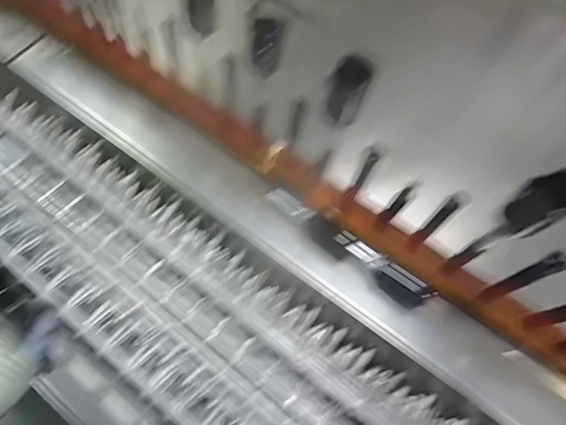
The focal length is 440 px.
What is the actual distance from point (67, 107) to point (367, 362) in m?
0.636

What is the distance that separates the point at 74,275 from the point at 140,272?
0.110 metres

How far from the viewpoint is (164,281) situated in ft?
2.147

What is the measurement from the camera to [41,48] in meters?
0.751

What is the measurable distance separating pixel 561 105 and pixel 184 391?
89.7cm

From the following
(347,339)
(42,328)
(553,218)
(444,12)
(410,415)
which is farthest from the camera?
(444,12)

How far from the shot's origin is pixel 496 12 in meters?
0.951

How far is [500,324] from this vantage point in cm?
58.1

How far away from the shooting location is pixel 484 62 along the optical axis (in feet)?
3.262

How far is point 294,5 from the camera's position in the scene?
0.886 m

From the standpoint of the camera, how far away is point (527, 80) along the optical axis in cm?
97.4

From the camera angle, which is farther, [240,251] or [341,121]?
[240,251]

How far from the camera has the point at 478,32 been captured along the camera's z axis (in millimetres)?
979

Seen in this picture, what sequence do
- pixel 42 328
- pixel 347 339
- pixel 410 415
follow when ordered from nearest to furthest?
pixel 42 328
pixel 410 415
pixel 347 339

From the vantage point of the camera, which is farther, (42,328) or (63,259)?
(63,259)

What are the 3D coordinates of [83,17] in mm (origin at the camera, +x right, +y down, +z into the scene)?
(-329, -319, 705)

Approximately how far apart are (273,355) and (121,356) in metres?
0.224

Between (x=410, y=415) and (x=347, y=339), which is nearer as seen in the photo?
(x=410, y=415)

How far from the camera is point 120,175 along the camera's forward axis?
70.6cm

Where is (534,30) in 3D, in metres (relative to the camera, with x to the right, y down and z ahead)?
(0.474, -0.346, 0.934)

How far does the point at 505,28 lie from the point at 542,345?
0.668 meters

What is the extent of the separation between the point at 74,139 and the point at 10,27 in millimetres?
274

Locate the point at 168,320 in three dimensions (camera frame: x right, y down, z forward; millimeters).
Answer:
(-172, 161, 635)
